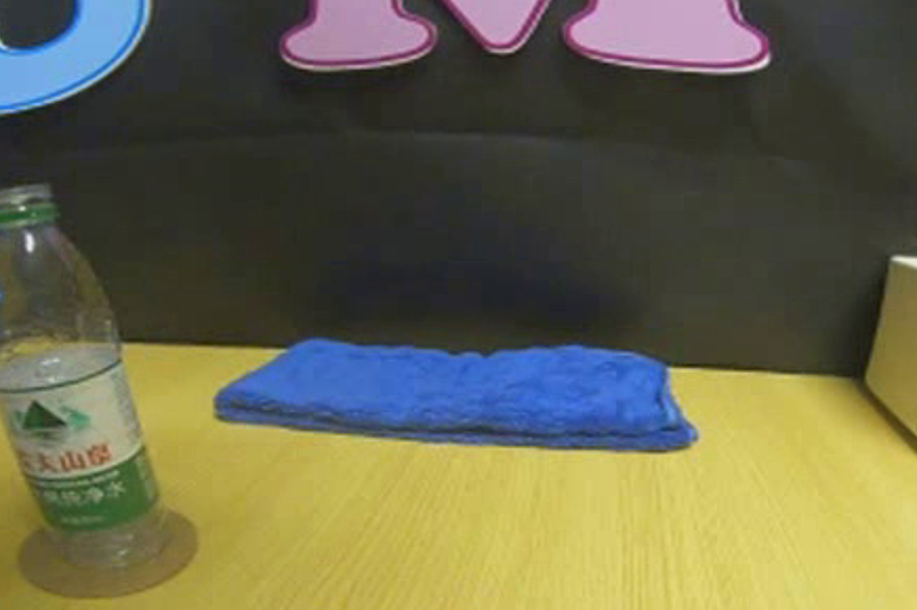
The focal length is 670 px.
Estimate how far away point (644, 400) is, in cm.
49.1
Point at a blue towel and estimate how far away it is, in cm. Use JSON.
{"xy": [543, 396], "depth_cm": 50.9}
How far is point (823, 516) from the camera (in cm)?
34.7
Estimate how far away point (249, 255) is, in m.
0.627
